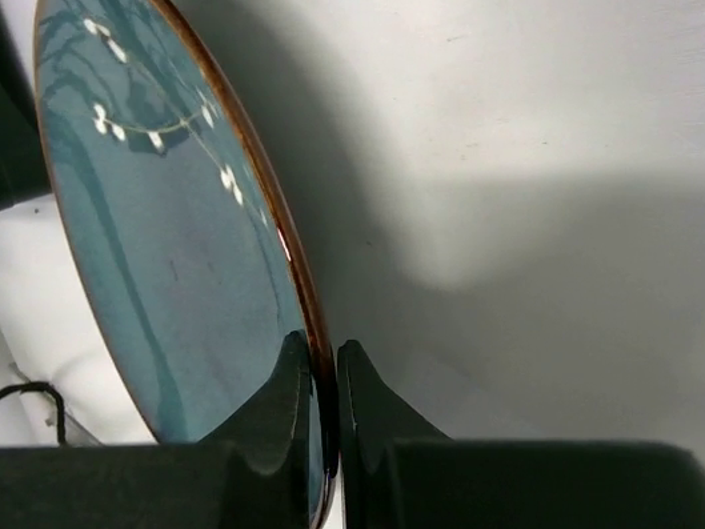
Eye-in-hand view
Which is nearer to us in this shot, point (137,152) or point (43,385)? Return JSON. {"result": "point (137,152)"}
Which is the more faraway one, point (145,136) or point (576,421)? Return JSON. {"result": "point (145,136)"}
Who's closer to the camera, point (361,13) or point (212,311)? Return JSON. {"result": "point (361,13)"}
